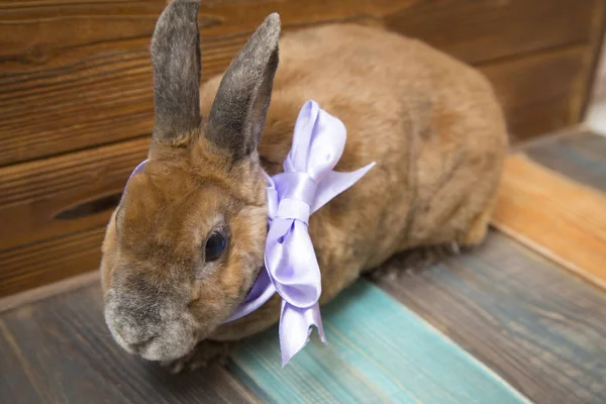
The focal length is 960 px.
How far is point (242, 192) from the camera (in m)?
0.546
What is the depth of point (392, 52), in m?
0.668
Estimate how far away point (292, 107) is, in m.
0.605
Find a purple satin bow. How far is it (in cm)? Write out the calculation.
Pixel: (294, 222)
Opposite edges: (282, 364), (318, 105)
Span in pixels = √((318 - 282)² + (364 - 105)²) = 261 px
Actual span ≈ 15.0 cm
Distance from the camera = focal length · actual span / span in pixels = 960 · 15.0 / 261 = 55.2 cm
